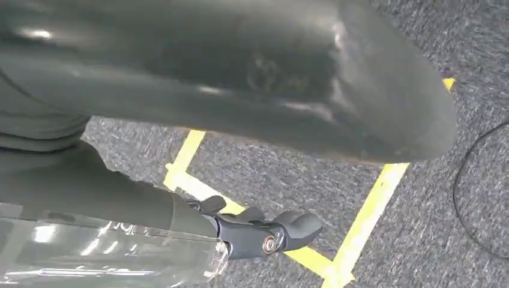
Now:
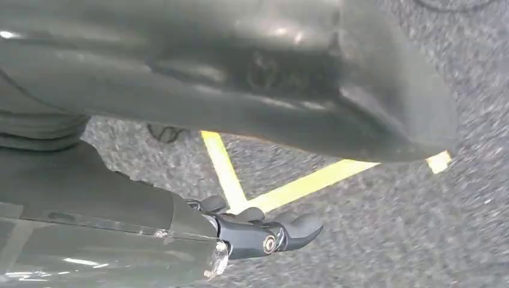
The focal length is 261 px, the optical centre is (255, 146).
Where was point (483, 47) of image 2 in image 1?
out of view
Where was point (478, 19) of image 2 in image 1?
out of view
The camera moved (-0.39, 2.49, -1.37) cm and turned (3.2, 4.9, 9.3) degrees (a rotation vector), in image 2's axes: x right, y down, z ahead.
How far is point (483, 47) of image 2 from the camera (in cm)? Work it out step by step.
Match in image 1: out of view, so can't triangulate
Estimated depth ≈ 43.0 cm
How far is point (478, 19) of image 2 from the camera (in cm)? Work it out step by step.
Match in image 1: out of view, so can't triangulate
Estimated depth ≈ 44.1 cm
